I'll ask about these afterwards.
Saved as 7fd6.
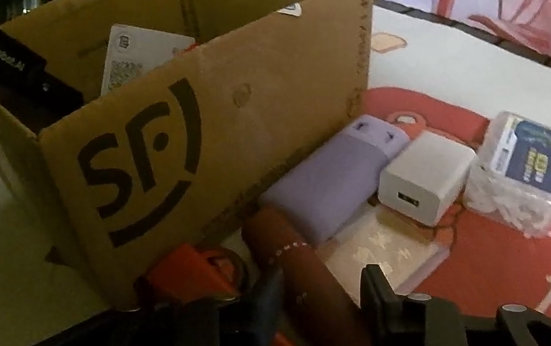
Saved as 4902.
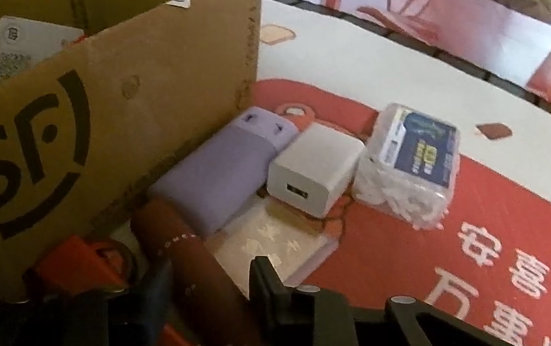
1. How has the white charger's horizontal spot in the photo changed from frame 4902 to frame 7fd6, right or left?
right
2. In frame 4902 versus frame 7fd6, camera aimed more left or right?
right
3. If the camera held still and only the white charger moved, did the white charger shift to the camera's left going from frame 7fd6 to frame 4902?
yes
